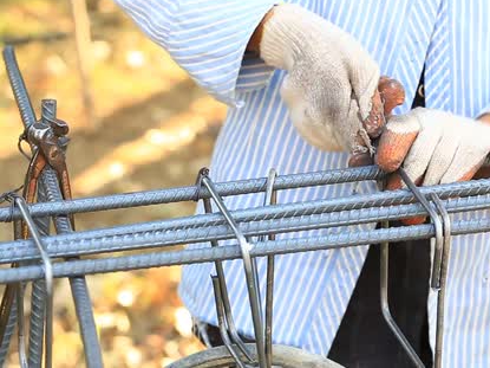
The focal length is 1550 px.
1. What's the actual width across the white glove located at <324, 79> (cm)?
Looks like 9.7 centimetres.
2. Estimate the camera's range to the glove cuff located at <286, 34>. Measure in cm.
159.6 centimetres, roughly.
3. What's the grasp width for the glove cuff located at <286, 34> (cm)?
That'd be about 6.7 centimetres.
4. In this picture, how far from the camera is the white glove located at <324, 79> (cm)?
The white glove located at <324, 79> sits about 156.8 centimetres away.
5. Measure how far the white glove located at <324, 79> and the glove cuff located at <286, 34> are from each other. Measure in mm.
My estimate is 68 millimetres.
